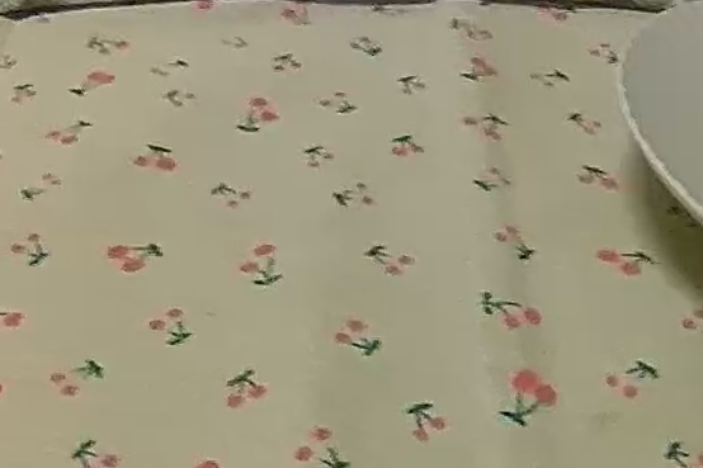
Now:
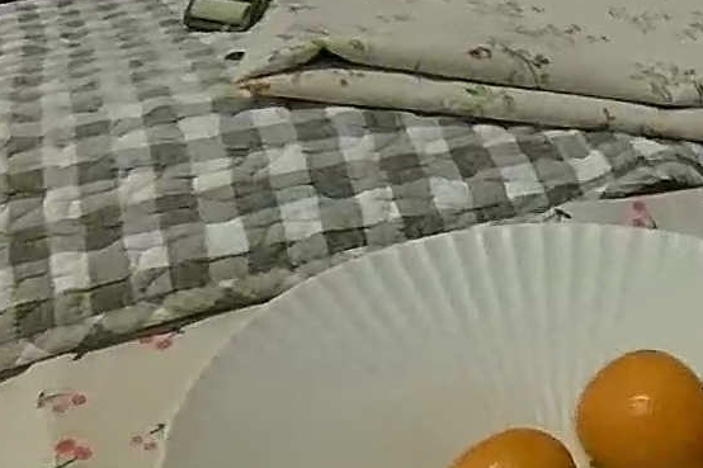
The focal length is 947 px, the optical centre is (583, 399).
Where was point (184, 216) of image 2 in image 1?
out of view
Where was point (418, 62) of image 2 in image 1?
out of view
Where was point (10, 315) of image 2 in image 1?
out of view
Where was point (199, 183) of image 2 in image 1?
out of view
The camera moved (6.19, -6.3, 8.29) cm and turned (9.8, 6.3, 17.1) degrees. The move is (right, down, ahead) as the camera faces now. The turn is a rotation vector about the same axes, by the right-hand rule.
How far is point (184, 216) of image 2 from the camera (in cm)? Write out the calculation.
In image 1: out of view, so can't triangulate
Estimated depth ≈ 33.9 cm
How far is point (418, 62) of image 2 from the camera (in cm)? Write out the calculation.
In image 1: out of view, so can't triangulate
Estimated depth ≈ 39.5 cm
